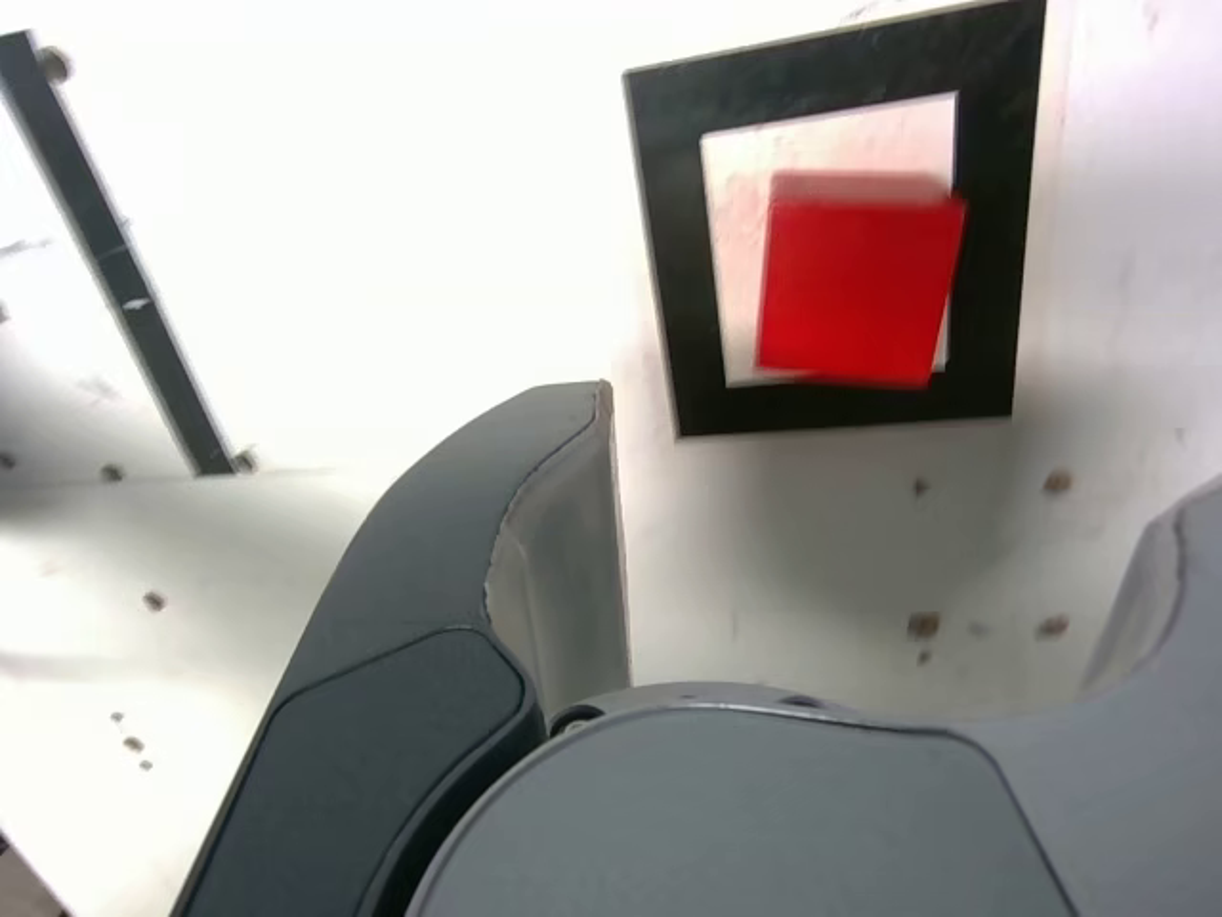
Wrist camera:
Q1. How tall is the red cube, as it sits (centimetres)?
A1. 4.1 cm

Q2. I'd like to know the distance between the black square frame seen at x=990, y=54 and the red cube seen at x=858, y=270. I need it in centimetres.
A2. 6.4 cm

